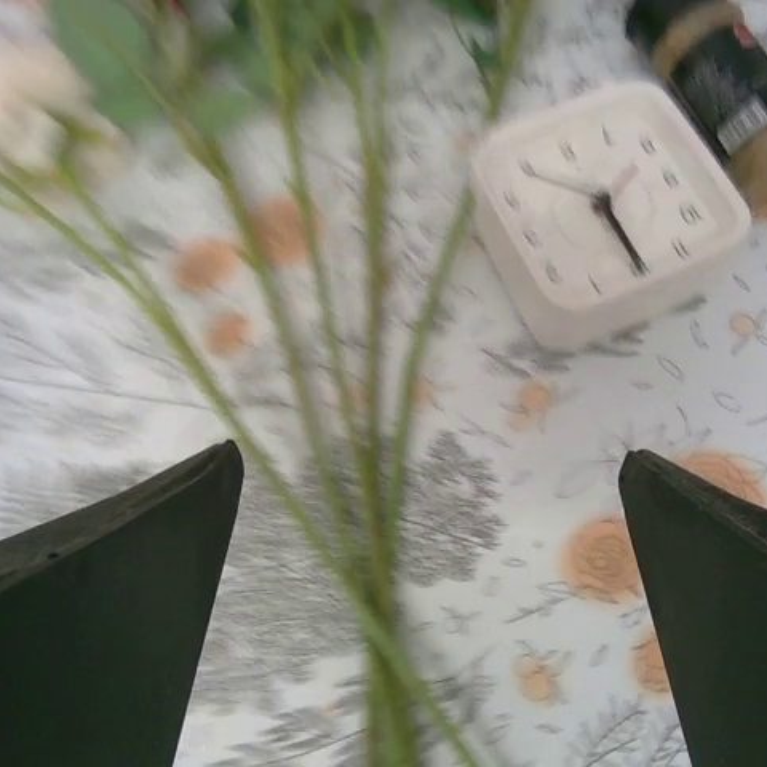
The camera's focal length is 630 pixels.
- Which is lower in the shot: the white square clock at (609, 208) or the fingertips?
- The fingertips
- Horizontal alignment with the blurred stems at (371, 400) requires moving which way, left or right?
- Left
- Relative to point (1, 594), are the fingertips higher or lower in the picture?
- Higher
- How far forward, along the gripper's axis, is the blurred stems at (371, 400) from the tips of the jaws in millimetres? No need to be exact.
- 82 millimeters
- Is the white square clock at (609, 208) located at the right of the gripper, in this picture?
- Yes
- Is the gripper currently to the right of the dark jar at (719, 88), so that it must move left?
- No
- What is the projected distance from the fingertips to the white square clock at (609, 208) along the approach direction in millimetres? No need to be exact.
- 125 millimeters
